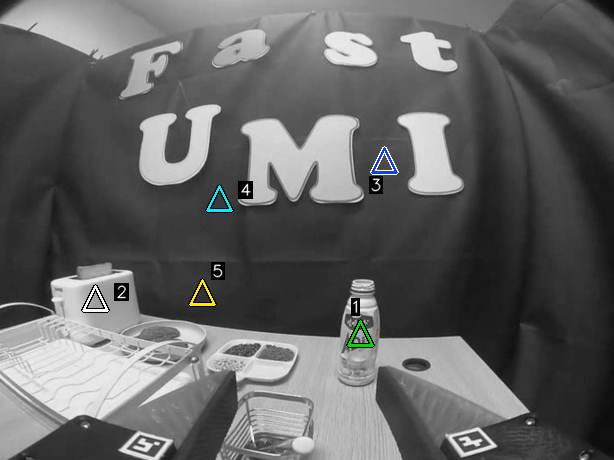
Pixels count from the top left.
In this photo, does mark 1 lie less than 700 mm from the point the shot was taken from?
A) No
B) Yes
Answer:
B
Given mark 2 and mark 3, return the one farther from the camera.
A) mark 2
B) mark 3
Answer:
B
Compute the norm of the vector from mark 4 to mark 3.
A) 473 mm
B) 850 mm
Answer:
A
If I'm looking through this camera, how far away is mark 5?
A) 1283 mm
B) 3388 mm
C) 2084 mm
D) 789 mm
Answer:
D
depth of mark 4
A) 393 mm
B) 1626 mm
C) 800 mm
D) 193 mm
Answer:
C
